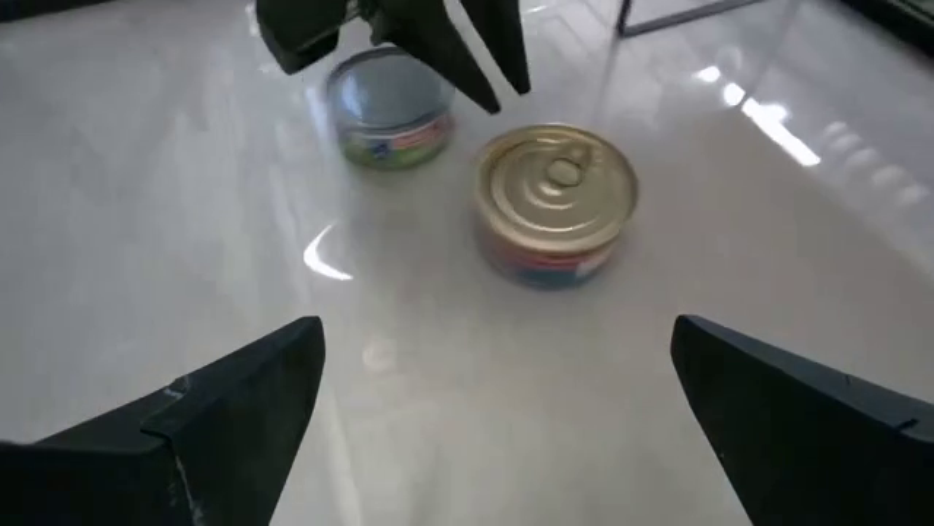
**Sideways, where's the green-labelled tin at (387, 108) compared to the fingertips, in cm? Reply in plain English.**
5.9 cm left.

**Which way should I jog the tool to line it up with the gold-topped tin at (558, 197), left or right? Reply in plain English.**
Right, that's it.

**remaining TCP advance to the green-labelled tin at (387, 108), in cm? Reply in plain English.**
Roughly 21.9 cm.

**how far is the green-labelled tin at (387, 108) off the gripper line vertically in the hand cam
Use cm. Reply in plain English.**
A correction of 4.0 cm up.

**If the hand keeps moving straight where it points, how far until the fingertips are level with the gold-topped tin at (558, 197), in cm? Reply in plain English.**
Still 14.4 cm.

